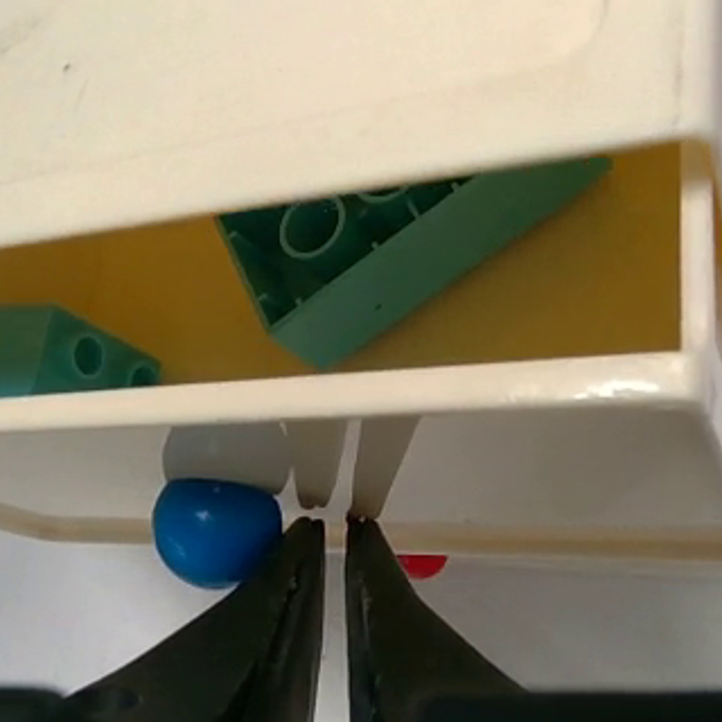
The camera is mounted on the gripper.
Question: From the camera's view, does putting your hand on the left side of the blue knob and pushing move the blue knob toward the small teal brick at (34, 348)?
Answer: no

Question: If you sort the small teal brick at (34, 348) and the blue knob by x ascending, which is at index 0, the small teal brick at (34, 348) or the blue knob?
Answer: the small teal brick

